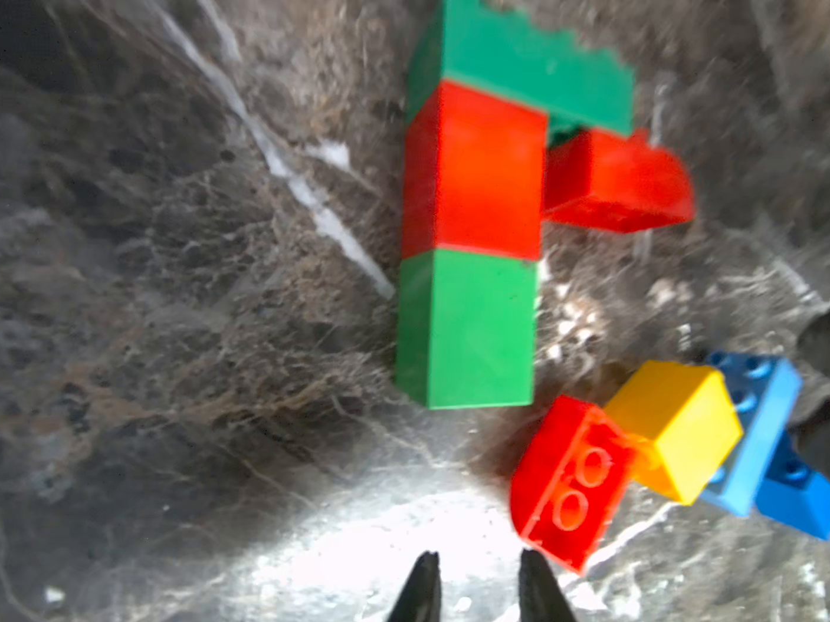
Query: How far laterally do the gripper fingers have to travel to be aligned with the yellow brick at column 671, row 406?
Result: Around 7.4 cm to the right.
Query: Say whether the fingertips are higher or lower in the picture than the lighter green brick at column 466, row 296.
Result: In the picture, the fingertips appear lower than the lighter green brick at column 466, row 296.
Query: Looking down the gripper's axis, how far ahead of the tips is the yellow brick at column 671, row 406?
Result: It's 6.1 cm.
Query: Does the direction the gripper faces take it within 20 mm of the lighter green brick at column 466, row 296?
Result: nope
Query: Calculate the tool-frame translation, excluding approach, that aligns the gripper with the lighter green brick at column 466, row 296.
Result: It's 0.2 cm to the left and 5.2 cm up in the gripper's frame.
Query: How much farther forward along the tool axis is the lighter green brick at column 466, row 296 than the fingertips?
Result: It's 3.5 cm.
